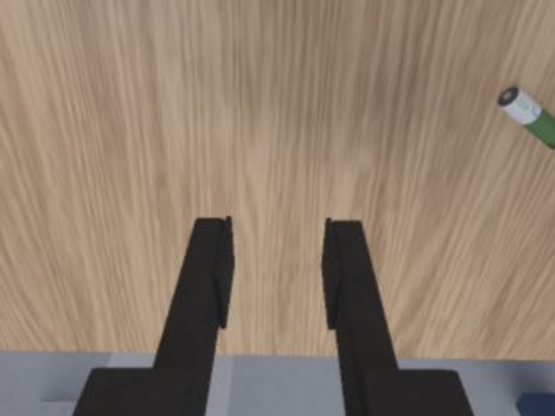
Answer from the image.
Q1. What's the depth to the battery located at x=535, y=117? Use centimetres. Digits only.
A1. 21.9

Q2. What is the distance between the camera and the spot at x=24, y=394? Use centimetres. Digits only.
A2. 182.2

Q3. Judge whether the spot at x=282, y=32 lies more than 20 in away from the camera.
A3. no

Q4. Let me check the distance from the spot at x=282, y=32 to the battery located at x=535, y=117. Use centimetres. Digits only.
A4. 15.3

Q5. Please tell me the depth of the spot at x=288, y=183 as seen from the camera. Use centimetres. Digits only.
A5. 26.4

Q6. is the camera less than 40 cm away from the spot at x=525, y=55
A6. yes

